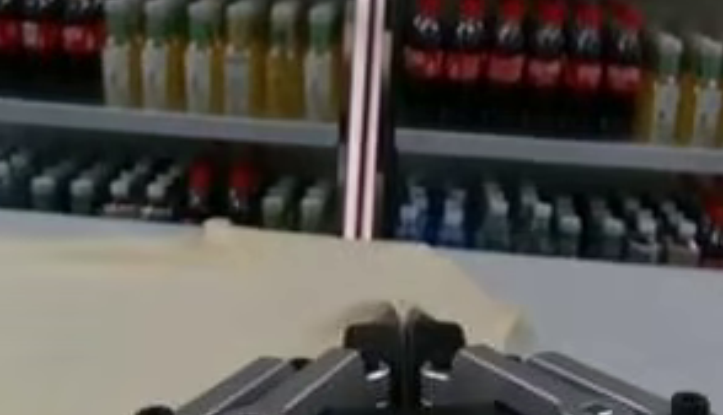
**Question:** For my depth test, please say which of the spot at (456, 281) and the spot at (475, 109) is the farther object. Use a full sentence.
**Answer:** For the spot at (456, 281) versus the spot at (475, 109), the deeper object is the spot at (475, 109).

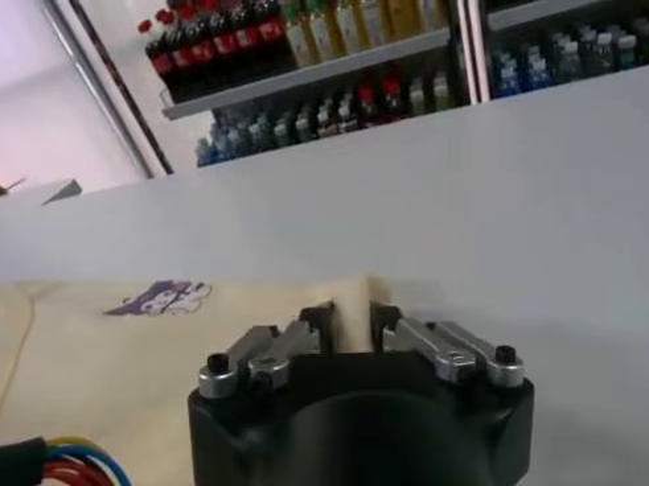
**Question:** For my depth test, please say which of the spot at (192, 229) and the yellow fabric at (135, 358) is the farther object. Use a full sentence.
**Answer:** For the spot at (192, 229) versus the yellow fabric at (135, 358), the deeper object is the spot at (192, 229).

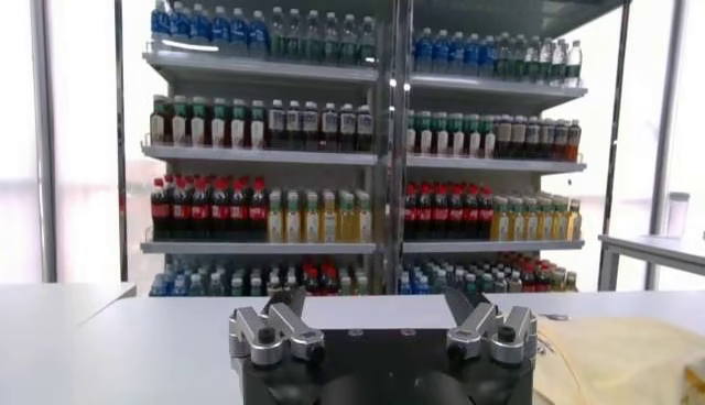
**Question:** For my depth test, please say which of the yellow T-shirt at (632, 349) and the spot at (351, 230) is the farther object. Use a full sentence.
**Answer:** For the yellow T-shirt at (632, 349) versus the spot at (351, 230), the deeper object is the spot at (351, 230).

